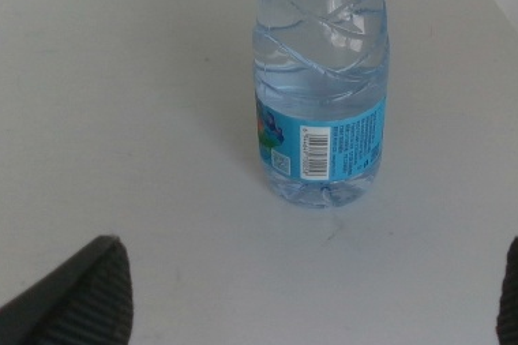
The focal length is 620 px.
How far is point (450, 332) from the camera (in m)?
0.27
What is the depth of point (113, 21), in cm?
48.7
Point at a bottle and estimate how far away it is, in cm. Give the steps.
Location: (321, 60)
Endpoints: (252, 38), (389, 38)
Apparent size = 389 - 252 = 137 px
Real size: about 6.2 cm
Depth = focal length * real size / apparent size = 620 * 6.2 / 137 = 28.1 cm
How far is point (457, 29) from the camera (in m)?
0.48
